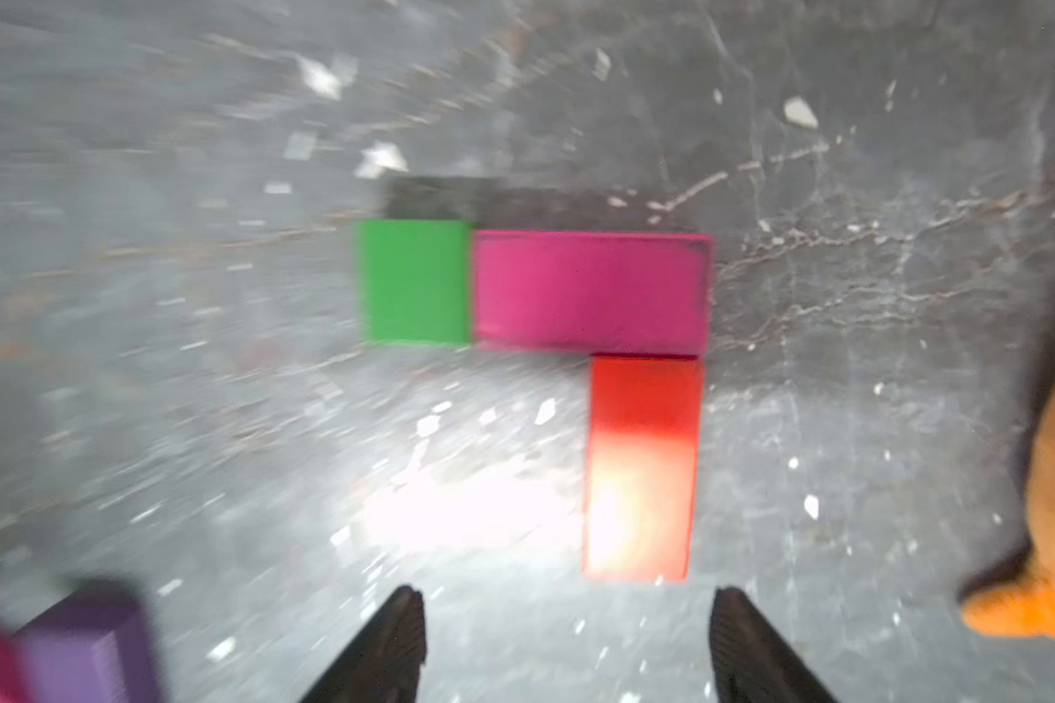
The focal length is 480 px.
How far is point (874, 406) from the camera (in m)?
0.137
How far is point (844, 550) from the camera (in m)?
0.146
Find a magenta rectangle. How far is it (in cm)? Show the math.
Location: (591, 293)
Opposite edges: (474, 290), (710, 295)
Apparent size = √((710 - 474)² + (295 - 290)²) = 236 px
Physical size ≈ 5.9 cm
Depth = focal length × physical size / apparent size = 480 × 5.9 / 236 = 12.0 cm
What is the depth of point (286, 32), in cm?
12.4
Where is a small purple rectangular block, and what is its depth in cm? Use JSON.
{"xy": [86, 658], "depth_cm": 15.3}
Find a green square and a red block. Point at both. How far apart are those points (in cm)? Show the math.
Green square: at (417, 293), depth ≈ 12.1 cm
Red block: at (643, 393), depth ≈ 12.3 cm
Offset in the image plane ≈ 6.2 cm
Depth offset = 12.3 - 12.1 = 0.2 cm
Total distance = √(offset in the image plane² + depth offset²) = √(6.2² + 0.2²) = 6.2 cm
